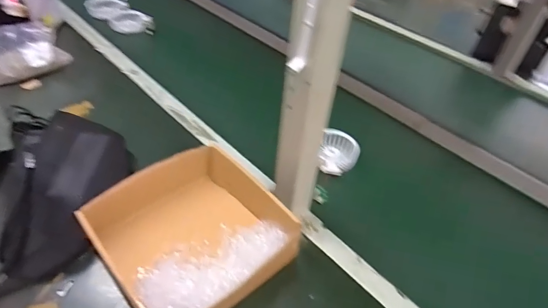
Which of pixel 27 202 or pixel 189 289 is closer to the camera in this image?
pixel 189 289

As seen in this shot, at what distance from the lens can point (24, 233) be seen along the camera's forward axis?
17.97 inches

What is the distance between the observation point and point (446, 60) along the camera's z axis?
114.1 cm

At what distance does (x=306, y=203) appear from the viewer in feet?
1.759

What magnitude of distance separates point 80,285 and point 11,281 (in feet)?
0.243

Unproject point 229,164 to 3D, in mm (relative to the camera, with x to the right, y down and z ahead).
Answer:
(-64, 15, 529)

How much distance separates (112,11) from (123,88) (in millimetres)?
404

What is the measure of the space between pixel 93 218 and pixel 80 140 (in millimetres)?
151

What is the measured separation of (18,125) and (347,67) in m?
1.143

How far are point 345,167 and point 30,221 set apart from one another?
47.6 centimetres

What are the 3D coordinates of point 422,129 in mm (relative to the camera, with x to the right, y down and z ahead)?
(309, -51, 768)

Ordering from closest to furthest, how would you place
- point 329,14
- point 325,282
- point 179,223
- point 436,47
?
point 329,14 → point 325,282 → point 179,223 → point 436,47

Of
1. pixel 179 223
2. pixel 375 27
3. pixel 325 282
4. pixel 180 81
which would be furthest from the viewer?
pixel 375 27

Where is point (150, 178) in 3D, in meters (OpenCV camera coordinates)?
(-0.169, 0.034, 0.505)

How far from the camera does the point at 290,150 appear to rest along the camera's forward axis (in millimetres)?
470

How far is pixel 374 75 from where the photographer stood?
4.486 ft

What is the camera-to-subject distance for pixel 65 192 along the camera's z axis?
0.497 metres

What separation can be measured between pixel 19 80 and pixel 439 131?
87.4cm

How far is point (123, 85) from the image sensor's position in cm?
76.8

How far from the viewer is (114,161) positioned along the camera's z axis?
579mm

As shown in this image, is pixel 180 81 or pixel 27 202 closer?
pixel 27 202

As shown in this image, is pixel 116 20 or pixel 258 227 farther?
pixel 116 20

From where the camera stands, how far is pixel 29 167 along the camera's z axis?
1.603 feet
